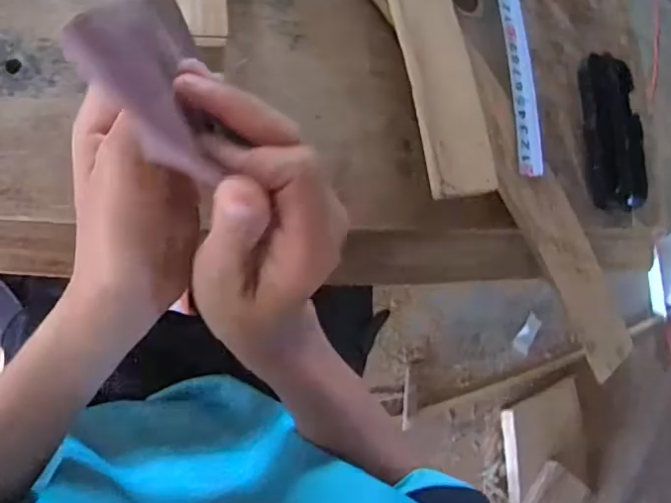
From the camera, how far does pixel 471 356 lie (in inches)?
52.60

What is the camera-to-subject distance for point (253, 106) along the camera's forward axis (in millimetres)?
216

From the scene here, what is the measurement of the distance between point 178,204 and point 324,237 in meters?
0.06

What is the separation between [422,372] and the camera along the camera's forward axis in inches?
51.07

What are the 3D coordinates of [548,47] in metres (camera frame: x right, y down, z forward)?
(0.174, -0.141, 0.433)

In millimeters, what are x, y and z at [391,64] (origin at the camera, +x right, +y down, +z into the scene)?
(41, -116, 385)

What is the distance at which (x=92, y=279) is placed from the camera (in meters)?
0.23

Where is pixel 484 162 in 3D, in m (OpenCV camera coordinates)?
(0.093, -0.049, 0.362)

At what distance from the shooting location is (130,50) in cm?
20.0

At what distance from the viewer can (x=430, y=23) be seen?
1.179 feet

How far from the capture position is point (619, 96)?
0.42 m

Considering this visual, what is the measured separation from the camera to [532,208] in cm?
38.8

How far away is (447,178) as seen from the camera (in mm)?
352
